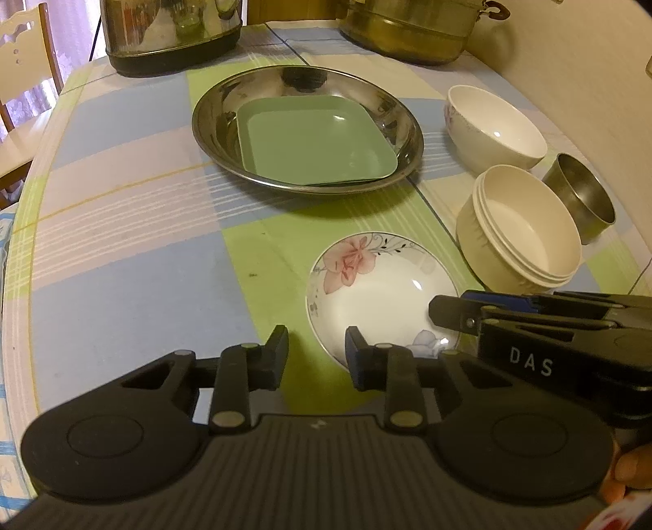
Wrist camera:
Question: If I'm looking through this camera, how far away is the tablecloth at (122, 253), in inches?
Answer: about 7.6 in

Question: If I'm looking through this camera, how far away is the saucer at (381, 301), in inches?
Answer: about 7.8 in

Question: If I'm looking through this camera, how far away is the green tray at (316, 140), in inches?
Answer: about 10.9 in

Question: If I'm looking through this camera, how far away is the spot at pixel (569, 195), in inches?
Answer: about 9.5 in

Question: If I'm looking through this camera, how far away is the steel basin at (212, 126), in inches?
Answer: about 9.4 in

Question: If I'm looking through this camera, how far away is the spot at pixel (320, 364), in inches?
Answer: about 6.9 in

